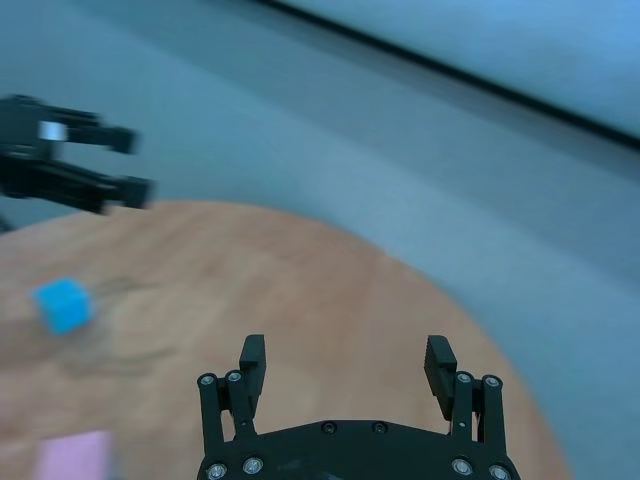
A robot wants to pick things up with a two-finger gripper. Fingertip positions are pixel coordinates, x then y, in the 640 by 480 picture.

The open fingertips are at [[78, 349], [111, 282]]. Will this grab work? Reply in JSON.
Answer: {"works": false, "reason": "slips"}

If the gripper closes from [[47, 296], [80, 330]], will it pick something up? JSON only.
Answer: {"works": true}

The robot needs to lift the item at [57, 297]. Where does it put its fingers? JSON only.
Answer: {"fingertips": [[45, 352], [88, 284]]}

